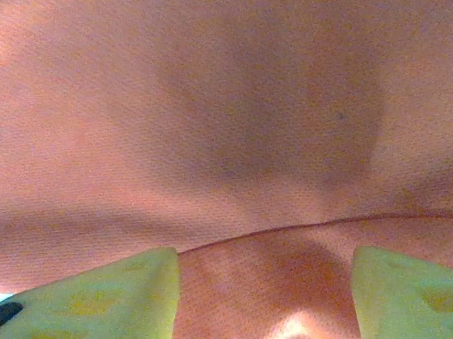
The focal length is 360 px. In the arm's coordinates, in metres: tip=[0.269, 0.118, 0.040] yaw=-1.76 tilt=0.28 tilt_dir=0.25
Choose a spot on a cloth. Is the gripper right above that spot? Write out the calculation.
Cloth: pixel (319, 83)
Where the gripper would land: (274, 216)
Gap right in the image ≈ 0.014 m
Gap up in the image ≈ 0.045 m
Image right, in the arm's axes = (cos(yaw), sin(yaw)) = (cos(-1.76), sin(-1.76)) = (-0.188, -0.982)
Image up, in the arm's axes = (-sin(yaw), cos(yaw)) = (0.982, -0.188)
Move = gap right · image right + gap up · image up = 0.014 · (-0.188, -0.982) + 0.045 · (0.982, -0.188) = (0.042, -0.022) m
Target = tip + move = (0.269, 0.118) + (0.042, -0.022) = (0.311, 0.096) m
Distance to move = √(0.042² + (-0.022)²) = 0.047 m
Lined up (within 0.02 m)? 0.047 ≥ 0.02, so no
